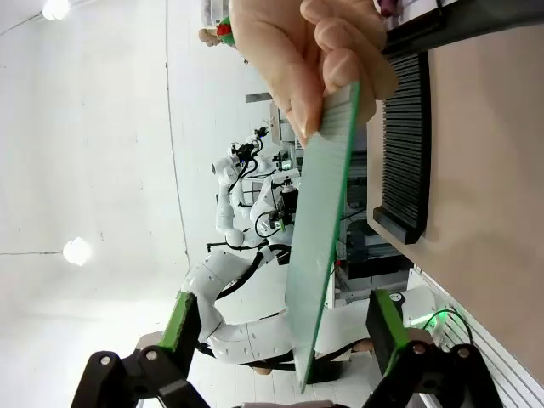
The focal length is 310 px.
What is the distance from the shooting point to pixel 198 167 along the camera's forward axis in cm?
520.8

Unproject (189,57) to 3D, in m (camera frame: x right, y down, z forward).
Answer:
(-1.405, -2.588, 4.603)

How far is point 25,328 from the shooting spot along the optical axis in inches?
130.67

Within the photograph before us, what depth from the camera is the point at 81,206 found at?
16.096 ft

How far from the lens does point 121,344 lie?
344.8 centimetres

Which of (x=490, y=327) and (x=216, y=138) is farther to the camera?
(x=216, y=138)

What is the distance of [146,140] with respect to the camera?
4.93m

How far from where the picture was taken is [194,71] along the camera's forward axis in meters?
4.70

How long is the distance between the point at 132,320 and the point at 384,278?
11.664ft

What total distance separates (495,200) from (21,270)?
20.252 ft

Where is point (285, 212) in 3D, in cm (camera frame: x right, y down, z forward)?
(3.3, 0.7, 84.2)

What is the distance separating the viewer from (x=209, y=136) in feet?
16.65

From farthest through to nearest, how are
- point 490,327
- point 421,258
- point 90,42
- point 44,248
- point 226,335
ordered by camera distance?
point 44,248
point 90,42
point 226,335
point 421,258
point 490,327

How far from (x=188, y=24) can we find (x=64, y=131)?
2.90 meters

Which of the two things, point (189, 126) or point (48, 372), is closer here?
point (48, 372)

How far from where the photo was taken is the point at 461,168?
45.0 cm

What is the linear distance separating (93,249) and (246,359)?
5569 mm

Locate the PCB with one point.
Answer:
[322, 238]
